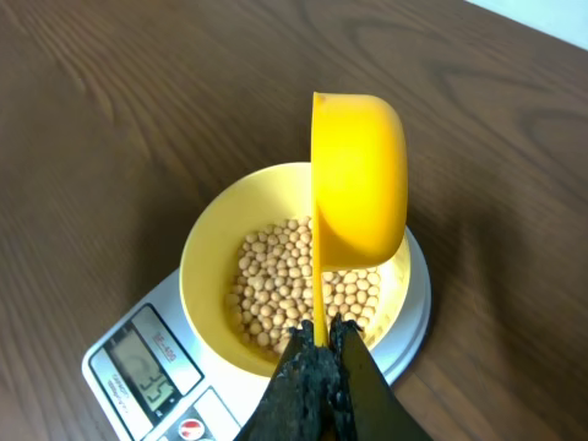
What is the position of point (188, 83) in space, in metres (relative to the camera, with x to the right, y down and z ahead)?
(-0.107, -0.139, 0.407)

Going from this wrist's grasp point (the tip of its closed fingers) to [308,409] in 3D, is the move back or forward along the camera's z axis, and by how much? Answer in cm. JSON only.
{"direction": "back", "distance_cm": 3.0}

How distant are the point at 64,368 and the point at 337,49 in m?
0.362

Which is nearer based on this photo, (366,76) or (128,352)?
(128,352)

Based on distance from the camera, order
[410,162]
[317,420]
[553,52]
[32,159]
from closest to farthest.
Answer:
[317,420]
[410,162]
[553,52]
[32,159]

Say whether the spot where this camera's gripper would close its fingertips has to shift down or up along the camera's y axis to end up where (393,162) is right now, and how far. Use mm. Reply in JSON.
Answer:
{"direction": "up", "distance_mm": 50}

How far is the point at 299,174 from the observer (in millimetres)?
230

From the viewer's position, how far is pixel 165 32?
45.6cm

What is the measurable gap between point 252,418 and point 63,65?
0.509 metres

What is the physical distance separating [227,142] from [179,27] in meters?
0.193

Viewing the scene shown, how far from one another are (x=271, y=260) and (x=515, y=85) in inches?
10.72

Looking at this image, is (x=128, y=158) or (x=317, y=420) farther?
(x=128, y=158)

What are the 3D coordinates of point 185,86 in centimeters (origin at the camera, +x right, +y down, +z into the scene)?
(-10.9, -13.6, 40.7)

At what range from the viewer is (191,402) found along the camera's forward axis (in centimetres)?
23.9

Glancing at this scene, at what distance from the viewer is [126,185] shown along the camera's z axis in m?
0.355

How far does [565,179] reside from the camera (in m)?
0.289

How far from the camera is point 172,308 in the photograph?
26.7 centimetres

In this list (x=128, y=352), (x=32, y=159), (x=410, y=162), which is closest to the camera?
(x=128, y=352)

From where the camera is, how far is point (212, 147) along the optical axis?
361mm

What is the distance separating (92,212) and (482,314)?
1.040 ft

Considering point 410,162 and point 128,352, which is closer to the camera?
point 128,352

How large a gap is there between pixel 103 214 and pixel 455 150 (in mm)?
299

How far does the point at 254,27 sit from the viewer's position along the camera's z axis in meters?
0.436

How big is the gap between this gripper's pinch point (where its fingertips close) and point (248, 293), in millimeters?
143

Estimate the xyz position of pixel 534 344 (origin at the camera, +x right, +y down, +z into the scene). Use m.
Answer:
(0.150, 0.078, 0.240)

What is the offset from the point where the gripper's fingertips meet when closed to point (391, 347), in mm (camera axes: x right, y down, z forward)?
(50, 36, 124)

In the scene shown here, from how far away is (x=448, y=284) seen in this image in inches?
10.50
